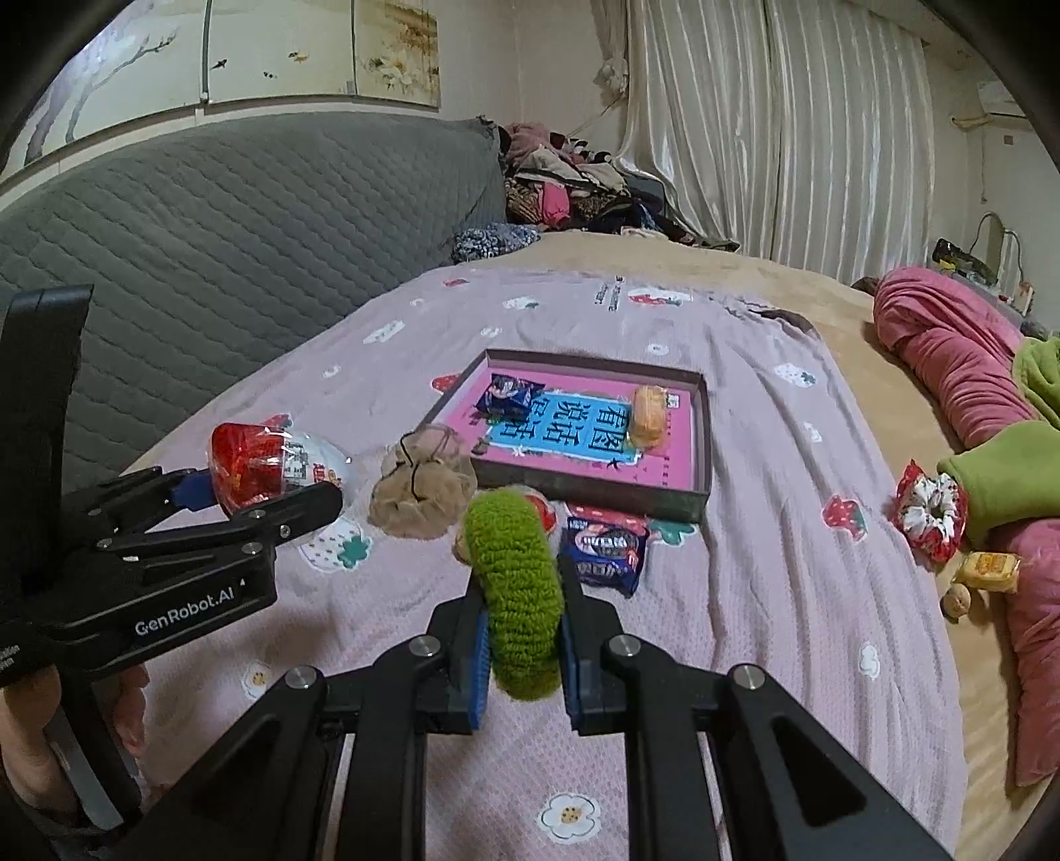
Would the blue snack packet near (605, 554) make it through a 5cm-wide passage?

No.

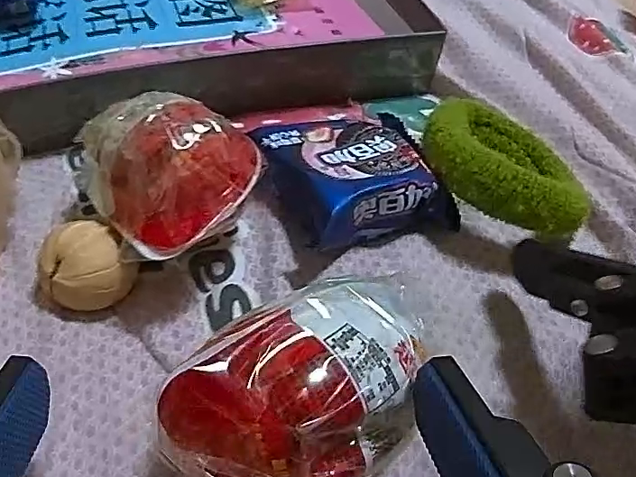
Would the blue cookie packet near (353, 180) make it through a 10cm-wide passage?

Yes.

